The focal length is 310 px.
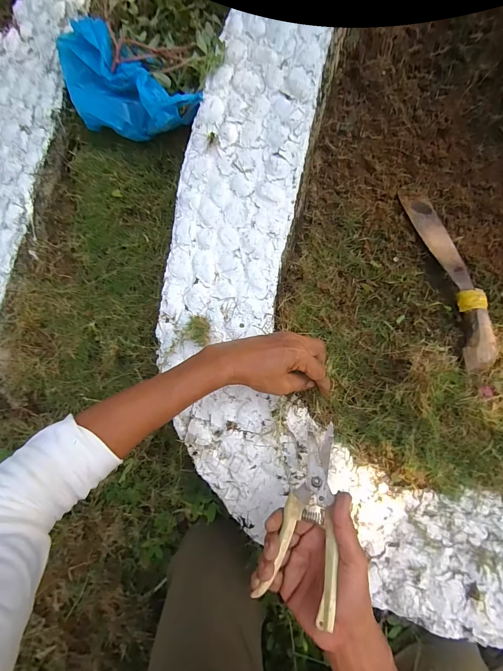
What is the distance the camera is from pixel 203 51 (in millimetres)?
471

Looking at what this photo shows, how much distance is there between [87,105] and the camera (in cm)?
51.3

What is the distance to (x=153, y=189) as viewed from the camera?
21.72 inches

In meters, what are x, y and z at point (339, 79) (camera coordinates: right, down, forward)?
(0.147, -0.428, 0.524)

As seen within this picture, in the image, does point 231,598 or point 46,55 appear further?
point 46,55

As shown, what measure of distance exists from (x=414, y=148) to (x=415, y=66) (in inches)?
6.22

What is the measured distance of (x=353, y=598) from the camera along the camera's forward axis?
0.912ft

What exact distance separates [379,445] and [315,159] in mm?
438

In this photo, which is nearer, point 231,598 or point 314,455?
point 314,455

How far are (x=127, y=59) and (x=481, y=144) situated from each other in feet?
1.98

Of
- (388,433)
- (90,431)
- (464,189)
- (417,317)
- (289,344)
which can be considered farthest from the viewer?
(464,189)

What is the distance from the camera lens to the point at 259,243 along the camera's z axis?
42.2 cm

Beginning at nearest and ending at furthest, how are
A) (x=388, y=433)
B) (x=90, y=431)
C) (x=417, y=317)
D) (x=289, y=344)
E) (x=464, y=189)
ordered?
(x=90, y=431) < (x=289, y=344) < (x=388, y=433) < (x=417, y=317) < (x=464, y=189)

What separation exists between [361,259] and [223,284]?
0.772 ft

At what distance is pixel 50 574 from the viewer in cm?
57.3

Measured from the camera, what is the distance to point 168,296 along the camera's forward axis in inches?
17.45

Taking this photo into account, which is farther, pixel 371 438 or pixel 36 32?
pixel 36 32

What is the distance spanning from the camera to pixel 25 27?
55.5 cm

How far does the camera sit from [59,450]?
10.45 inches

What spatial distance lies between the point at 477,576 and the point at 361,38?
788 mm

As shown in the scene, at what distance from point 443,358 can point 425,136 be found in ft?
1.42

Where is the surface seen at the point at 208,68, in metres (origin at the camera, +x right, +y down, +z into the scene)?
(-0.063, -0.391, 0.459)

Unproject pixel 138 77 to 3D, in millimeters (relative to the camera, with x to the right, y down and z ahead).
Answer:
(-166, -379, 462)
